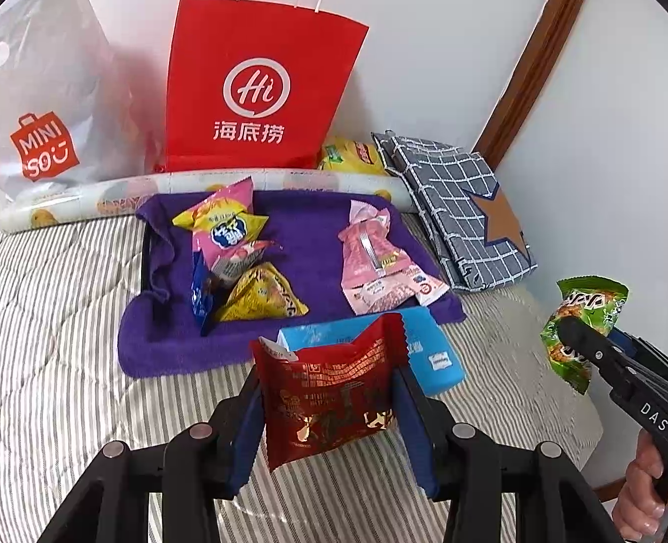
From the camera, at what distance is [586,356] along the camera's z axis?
141mm

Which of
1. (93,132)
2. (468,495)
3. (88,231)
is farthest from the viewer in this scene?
(88,231)

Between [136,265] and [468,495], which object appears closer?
[468,495]

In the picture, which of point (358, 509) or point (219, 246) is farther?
point (219, 246)

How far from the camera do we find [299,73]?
0.326 meters

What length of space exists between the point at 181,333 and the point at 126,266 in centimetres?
11.5

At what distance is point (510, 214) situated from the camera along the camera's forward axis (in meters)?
0.547

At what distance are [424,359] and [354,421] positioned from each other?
6.57 inches

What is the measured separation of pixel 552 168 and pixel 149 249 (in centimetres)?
75.8

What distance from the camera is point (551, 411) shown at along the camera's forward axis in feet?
1.077

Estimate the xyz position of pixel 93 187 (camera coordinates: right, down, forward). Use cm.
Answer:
(-29.4, -11.1, 28.2)

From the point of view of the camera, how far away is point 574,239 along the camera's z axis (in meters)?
0.508

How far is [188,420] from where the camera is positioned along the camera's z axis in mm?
209

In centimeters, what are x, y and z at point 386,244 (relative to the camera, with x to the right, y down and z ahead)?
(5.8, -3.1, 33.7)

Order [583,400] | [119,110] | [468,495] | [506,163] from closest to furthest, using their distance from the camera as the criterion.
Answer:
[468,495], [119,110], [583,400], [506,163]

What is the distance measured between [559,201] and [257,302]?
65.4 centimetres

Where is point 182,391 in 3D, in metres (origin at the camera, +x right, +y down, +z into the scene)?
(-0.130, 0.100, 0.224)

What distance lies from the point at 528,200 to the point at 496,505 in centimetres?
74.2

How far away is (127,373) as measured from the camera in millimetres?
210

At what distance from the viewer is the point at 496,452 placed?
5.8 centimetres

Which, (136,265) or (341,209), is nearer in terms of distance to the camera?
(136,265)

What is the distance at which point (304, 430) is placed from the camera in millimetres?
98

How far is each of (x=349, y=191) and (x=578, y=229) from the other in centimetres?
50.0
